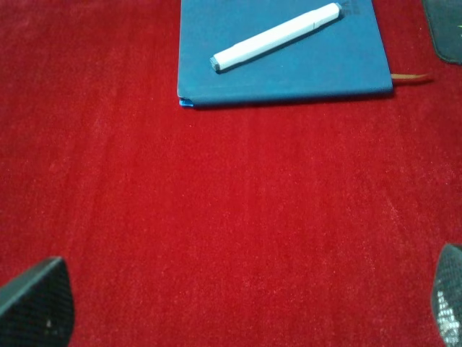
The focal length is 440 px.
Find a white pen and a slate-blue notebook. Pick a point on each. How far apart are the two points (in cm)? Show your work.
White pen: at (274, 36), depth ~ 44.8 cm
Slate-blue notebook: at (289, 73), depth ~ 44.0 cm
Difference in the image plane ~ 4.1 cm
Depth difference = 44.8 - 44.0 = 0.8 cm
Distance = sqrt(difference in the image plane**2 + depth difference**2) = sqrt(4.1**2 + 0.8**2) = 4.2 cm
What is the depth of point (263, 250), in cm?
36.2
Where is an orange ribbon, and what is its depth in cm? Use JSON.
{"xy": [411, 76], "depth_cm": 43.5}
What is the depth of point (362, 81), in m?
0.429
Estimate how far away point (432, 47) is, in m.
0.463
